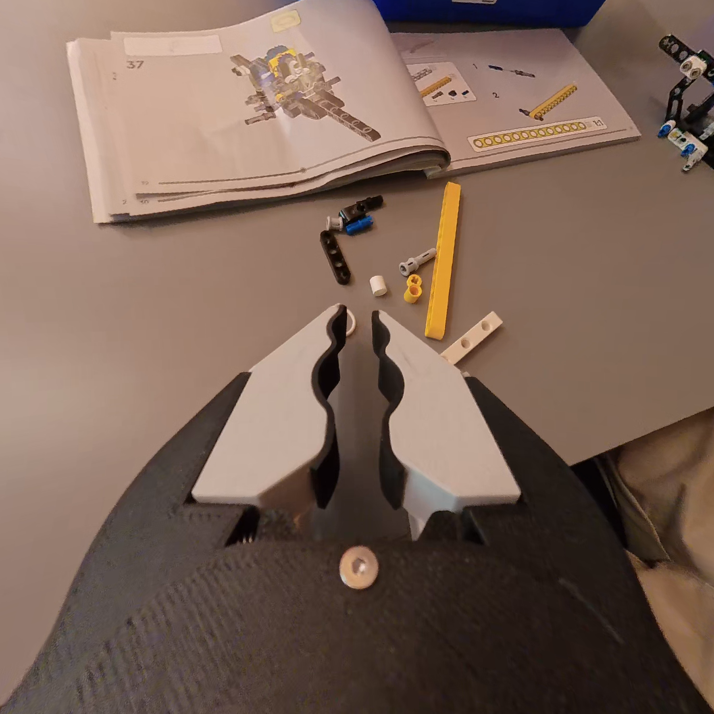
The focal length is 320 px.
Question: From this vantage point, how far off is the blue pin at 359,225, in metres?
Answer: 0.174m

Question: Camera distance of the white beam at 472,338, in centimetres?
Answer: 16.2cm

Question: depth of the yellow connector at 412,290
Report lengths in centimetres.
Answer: 16.9cm

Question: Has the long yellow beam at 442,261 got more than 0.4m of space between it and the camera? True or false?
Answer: False

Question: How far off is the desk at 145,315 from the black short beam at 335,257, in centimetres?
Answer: 9.2cm

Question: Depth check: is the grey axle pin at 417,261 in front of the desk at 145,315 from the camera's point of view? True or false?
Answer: False

